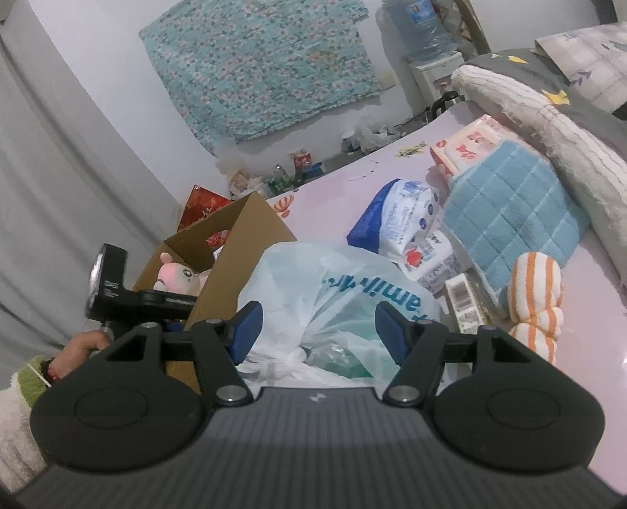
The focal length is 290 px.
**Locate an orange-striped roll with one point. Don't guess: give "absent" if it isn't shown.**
[537, 294]

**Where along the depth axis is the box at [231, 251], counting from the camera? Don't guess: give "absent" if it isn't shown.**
15.0 inches

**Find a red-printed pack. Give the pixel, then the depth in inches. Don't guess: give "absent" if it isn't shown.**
[470, 149], 14.4 inches

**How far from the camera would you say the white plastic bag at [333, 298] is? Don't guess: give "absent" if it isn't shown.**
10.7 inches

